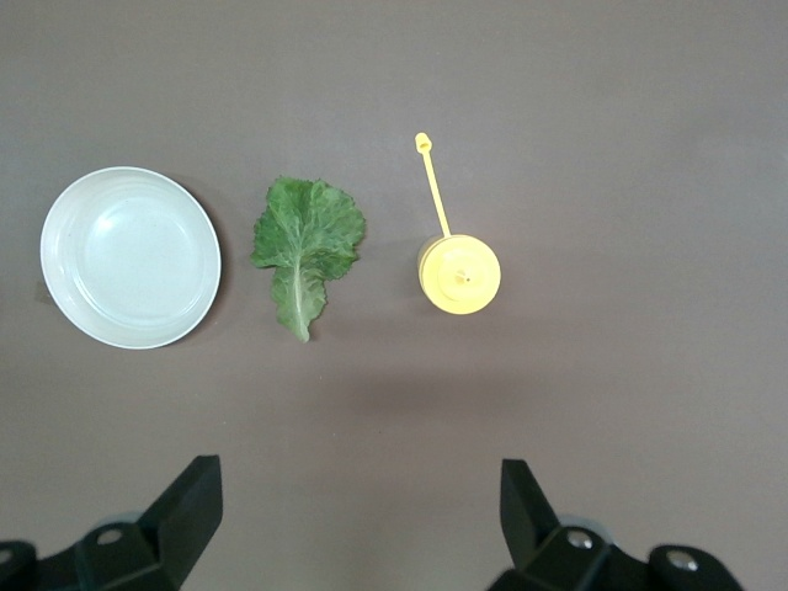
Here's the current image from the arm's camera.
1. Compared with the green lettuce leaf at pixel column 307, row 250, which side is the yellow squeeze bottle at pixel column 461, row 272 on in the image, left or right?
right
2. If the gripper were moved 220 mm forward, would its fingertips pass beyond the green lettuce leaf at pixel column 307, row 250? Return a boolean.
False
3. Would advancing the gripper 110 mm along its pointing direction leave the fingertips short of the point level with the yellow squeeze bottle at pixel column 461, row 272? Return a boolean.
True
